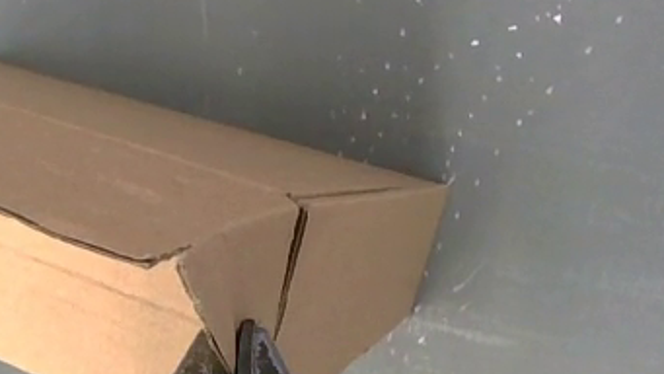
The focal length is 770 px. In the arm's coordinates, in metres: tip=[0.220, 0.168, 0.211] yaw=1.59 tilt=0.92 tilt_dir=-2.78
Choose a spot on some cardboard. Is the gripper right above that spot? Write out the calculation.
Cardboard: at (53, 223)
Going straight down, the gripper lands at: (335, 307)
Error right in the picture ≈ -0.043 m
Error up in the picture ≈ 0.023 m
Picture right, in the arm's axes = (cos(yaw), sin(yaw)) = (cos(1.59), sin(1.59)) = (-0.019, 1.000)
Picture up, in the arm's axes = (-sin(yaw), cos(yaw)) = (-1.000, -0.019)
Move = error right × picture right + error up × picture up = -0.043 × (-0.019, 1.000) + 0.023 × (-1.000, -0.019) = (-0.022, -0.043) m
Target = tip + move = (0.220, 0.168) + (-0.022, -0.043) = (0.198, 0.125) m
Length of the move = √((-0.022)² + (-0.043)²) = 0.048 m
Lined up (within 0.02 m)? 0.048 ≥ 0.02, so no
